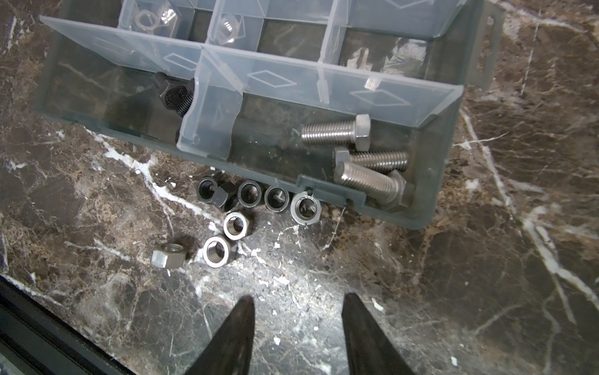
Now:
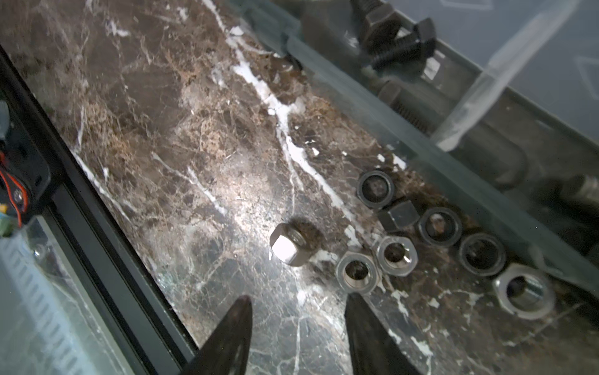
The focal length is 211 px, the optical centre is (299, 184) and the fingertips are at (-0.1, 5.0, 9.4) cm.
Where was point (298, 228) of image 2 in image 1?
[180, 242]
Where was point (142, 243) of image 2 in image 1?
[76, 317]
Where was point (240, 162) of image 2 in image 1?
[128, 217]
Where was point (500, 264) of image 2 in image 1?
[288, 199]
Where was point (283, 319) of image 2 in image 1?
[192, 316]
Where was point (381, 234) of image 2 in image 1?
[225, 217]
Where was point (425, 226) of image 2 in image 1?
[242, 198]
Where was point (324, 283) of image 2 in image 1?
[209, 272]
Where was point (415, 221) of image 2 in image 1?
[227, 198]
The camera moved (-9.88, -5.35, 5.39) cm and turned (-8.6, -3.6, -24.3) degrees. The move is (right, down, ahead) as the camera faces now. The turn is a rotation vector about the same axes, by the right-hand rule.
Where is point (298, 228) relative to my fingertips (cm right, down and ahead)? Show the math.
Same point in image 1: (180, 242)
Lens distortion: small
Without the rotation = (180, 242) rotated by (8.6, 3.6, 24.3) degrees = (192, 160)
Parallax in x = 192 - 298 = -106 px
Pixels from centre = 192 - 299 = -107 px
Depth = (focal length * move right - pixels from centre * move ahead) / parallax = (211 * (-9.88) - (-107) * 5.39) / (-106) = (-2084.68 - (-576.73)) / (-106) = -1507.95 / (-106) = 14.2 cm
Right of the camera ~ -0.1 cm
Down from the camera ~ 2.8 cm
From the fingertips = (right, down, depth) - fingertips = (-0.1, 2.8, 14.2) - (-0.1, 5.0, 9.4) = (0.0, -2.2, 4.8) cm
Between the fingers? no
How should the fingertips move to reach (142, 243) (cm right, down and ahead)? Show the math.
Same point in image 1: (76, 317)
Lens distortion: small, but non-square pixels can throw off triangulation
Estimated depth ~ 17.6 cm
Right of the camera ~ -13.1 cm
Down from the camera ~ 4.6 cm
From the fingertips = (right, down, depth) - fingertips = (-13.1, 4.6, 17.6) - (-0.1, 5.0, 9.4) = (-13.0, -0.4, 8.2) cm
Between the fingers? no
